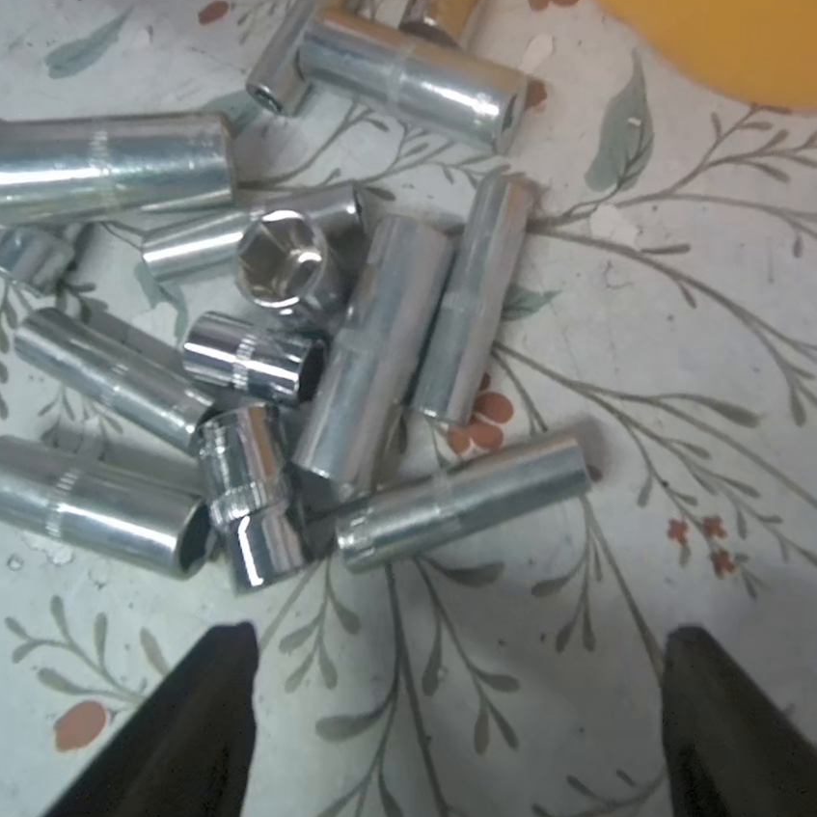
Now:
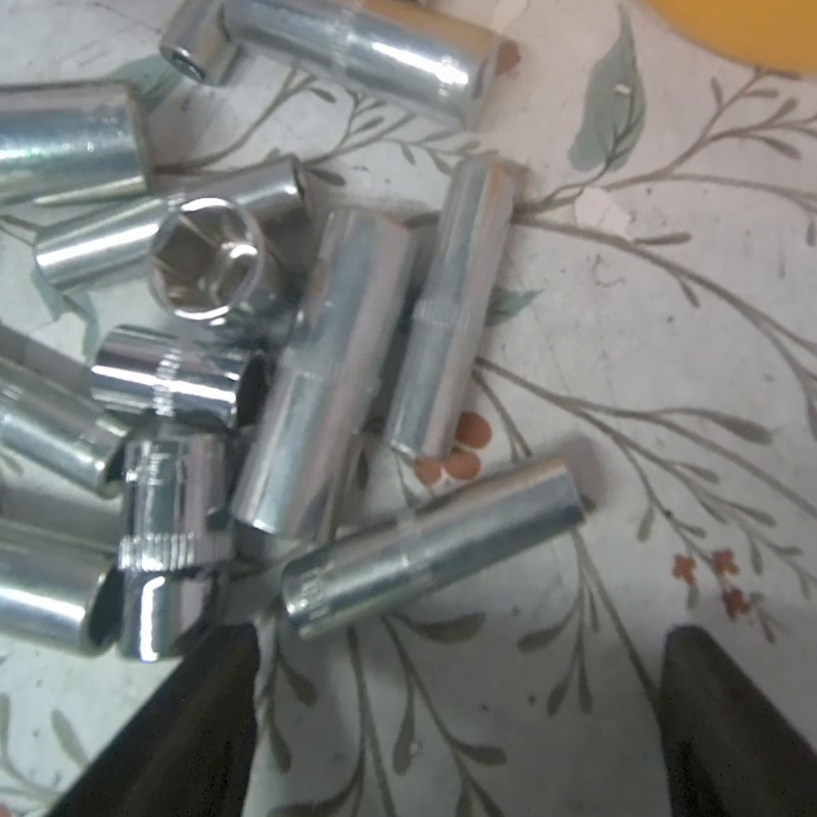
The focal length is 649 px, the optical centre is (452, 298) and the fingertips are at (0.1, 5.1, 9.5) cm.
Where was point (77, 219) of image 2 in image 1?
[174, 225]
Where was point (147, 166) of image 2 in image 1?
[233, 182]
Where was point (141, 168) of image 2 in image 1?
[229, 183]
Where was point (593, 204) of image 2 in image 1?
[606, 218]
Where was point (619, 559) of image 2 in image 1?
[621, 521]
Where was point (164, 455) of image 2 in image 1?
[229, 428]
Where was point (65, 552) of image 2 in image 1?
[160, 492]
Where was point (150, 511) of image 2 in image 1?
[220, 470]
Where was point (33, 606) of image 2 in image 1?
[135, 534]
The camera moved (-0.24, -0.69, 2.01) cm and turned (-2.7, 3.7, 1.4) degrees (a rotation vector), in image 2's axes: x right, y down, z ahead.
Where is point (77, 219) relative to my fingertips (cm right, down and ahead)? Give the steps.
Match in image 1: (174, 225)
Lens distortion: small
Corrected for the turn = (174, 225) rotated by (2.7, -3.7, -1.4) degrees = (119, 199)
Shift in x = 119 − 77 = 42 px
Pixels from centre = 119 − 452 = -333 px
Depth = (focal length × move right − pixels from centre × move ahead) / shift = (649 × (-0.24) − (-333) × 2.01) / 42 = (-155.76 − (-669.33)) / 42 = 513.57 / 42 = 12.2 cm
Right of the camera = (x − centre x) × depth / focal length = (77 − 452) × 12.2 / 649 = -7.0 cm
Down from the camera = (y − centre y) × depth / focal length = (219 − 298) × 12.2 / 649 = -1.5 cm
From the fingertips = (right, down, depth) − fingertips = (-7.0, -1.5, 12.2) − (0.1, 5.1, 9.5) = (-7.1, -6.6, 2.7) cm
Would closing now pinch that exact spot? no
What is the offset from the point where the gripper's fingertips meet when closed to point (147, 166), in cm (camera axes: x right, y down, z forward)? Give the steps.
Match in image 1: (233, 182)
Lens distortion: small
Corrected for the turn = (233, 182) rotated by (2.7, -3.7, -1.4) degrees = (180, 153)
Shift in x = 180 − 147 = 33 px
Pixels from centre = 180 − 452 = -272 px
Depth = (focal length × move right − pixels from centre × move ahead) / shift = (649 × (-0.24) − (-272) × 2.01) / 33 = (-155.76 − (-546.72)) / 33 = 390.96 / 33 = 11.8 cm
Right of the camera ≈ -5.6 cm
Down from the camera ≈ -2.2 cm
From the fingertips = (right, down, depth) − fingertips = (-5.6, -2.2, 11.8) − (0.1, 5.1, 9.5) = (-5.7, -7.3, 2.3) cm
Would closing now pinch that exact spot? no
